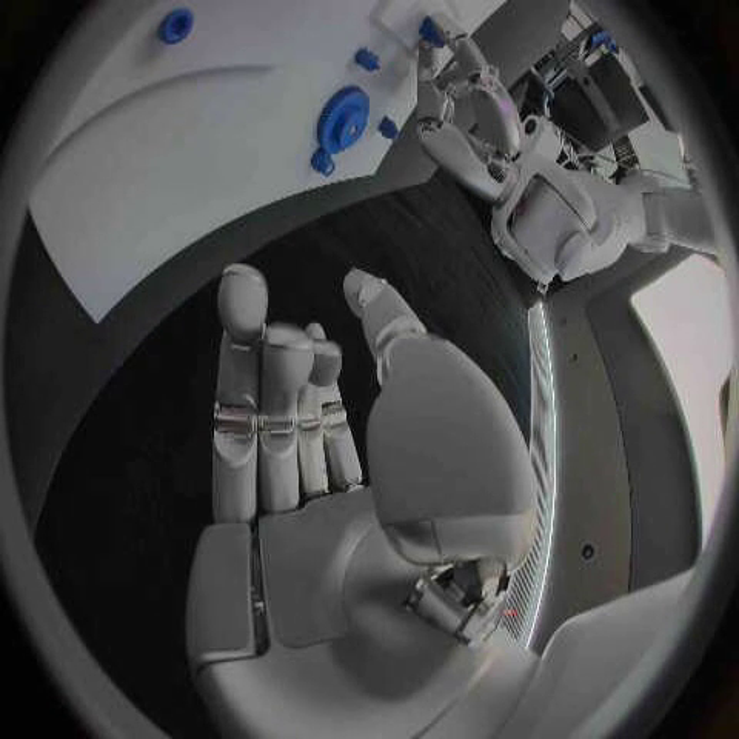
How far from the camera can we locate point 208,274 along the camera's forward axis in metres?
0.18

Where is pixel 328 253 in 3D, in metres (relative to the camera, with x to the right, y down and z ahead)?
(-0.125, -0.336, 0.703)

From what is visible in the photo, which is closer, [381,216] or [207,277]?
[207,277]

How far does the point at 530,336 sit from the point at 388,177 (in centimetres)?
217.4

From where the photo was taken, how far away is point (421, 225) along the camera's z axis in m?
1.07

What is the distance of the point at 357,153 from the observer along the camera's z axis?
22.0 centimetres

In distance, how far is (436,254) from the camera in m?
1.08

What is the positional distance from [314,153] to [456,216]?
1696 mm

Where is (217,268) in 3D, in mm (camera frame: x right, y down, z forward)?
(-165, -92, 192)

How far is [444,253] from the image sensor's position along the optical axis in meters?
1.12

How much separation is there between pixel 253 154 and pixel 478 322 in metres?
1.30

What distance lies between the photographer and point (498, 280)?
5.135 feet

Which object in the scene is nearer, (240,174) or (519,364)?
(240,174)

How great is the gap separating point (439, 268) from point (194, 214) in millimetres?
1144

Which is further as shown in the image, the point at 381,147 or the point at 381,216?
the point at 381,216

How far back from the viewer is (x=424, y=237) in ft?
3.45

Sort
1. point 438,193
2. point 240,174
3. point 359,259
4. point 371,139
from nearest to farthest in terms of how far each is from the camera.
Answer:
point 240,174, point 371,139, point 359,259, point 438,193

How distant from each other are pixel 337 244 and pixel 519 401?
1.48 metres

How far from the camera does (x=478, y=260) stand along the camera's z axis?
140.5 centimetres

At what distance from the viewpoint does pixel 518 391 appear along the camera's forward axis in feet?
4.22

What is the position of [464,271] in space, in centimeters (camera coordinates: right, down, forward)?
(66.4, -51.4, 121.8)

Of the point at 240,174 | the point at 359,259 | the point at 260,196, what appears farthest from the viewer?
the point at 359,259

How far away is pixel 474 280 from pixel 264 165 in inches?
58.03
